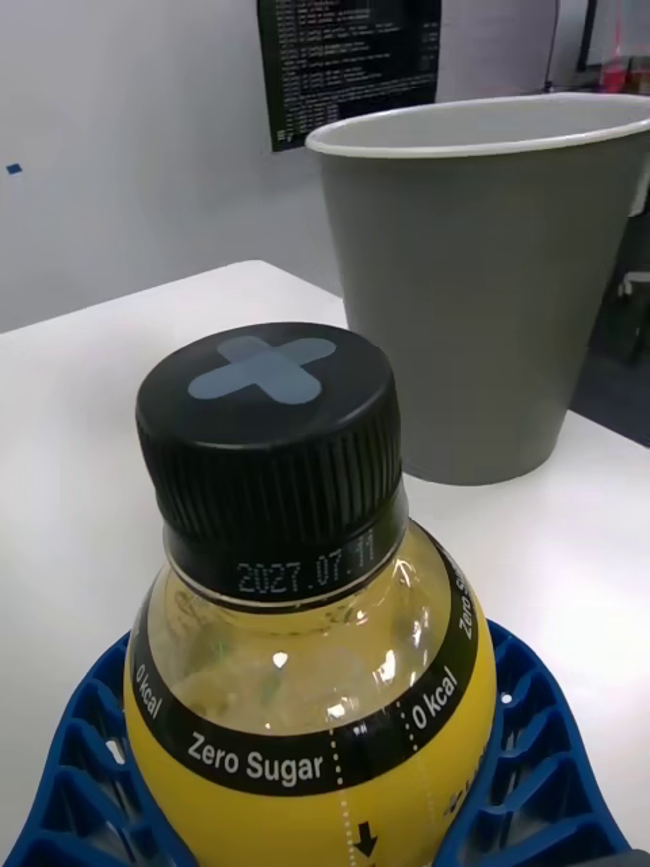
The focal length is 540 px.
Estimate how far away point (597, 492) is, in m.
0.38
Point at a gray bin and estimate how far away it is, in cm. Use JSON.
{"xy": [477, 313], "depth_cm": 30.1}
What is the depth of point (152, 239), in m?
1.57
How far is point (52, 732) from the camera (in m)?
0.27
